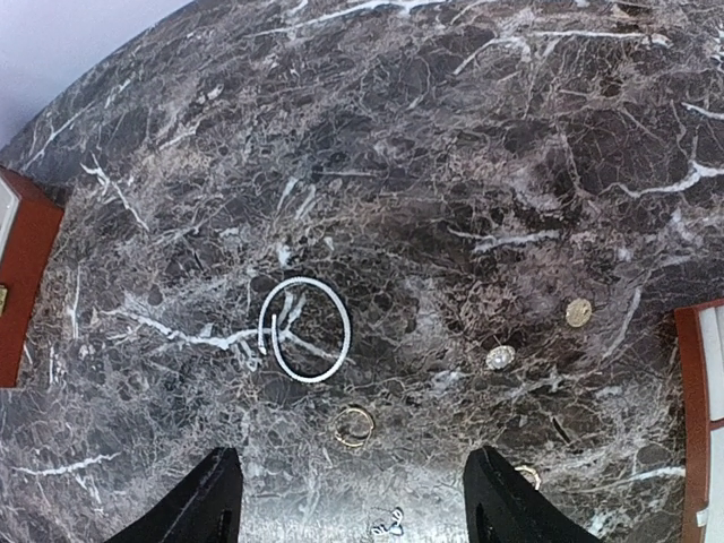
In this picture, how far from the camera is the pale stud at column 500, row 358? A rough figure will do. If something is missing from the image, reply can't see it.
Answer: 184mm
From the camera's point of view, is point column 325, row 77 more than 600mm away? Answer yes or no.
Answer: No
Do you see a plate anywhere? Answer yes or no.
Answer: No
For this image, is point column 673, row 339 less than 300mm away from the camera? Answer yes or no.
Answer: Yes
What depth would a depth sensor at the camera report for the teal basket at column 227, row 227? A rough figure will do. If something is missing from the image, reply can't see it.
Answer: can't see it
